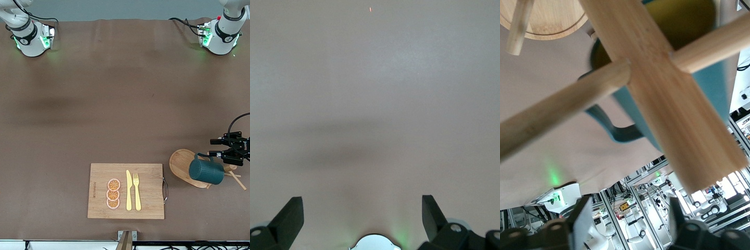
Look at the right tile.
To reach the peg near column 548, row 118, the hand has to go left.
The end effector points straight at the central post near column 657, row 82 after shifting two centimetres to the right and nine centimetres up.
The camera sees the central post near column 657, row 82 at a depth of seven centimetres.
